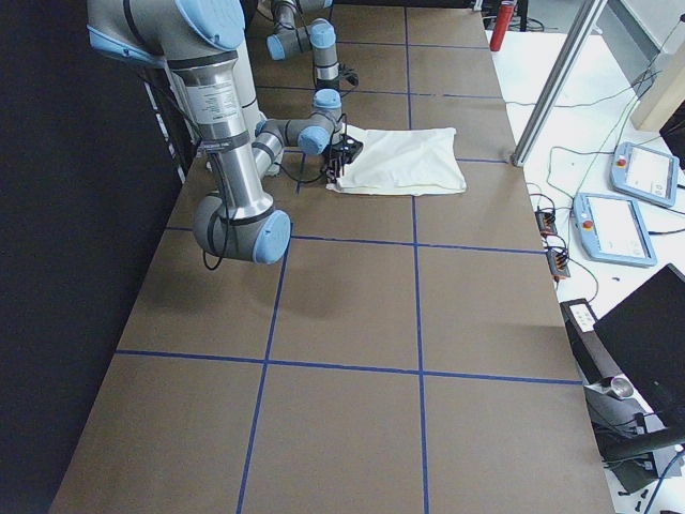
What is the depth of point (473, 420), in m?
0.940
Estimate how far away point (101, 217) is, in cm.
100.3
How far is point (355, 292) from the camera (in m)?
1.138
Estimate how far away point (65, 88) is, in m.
0.841
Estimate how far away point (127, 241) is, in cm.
113.7
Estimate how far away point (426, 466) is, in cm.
88.6
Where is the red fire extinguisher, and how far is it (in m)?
(504, 16), 1.957 m
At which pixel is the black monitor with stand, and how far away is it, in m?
(644, 333), 0.867 m
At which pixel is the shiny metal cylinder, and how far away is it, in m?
(620, 387), 1.064 m
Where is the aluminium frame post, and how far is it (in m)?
(587, 18), 1.018 m
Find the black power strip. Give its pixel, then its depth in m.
(558, 258), 1.283 m
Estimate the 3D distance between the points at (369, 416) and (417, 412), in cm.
11.6
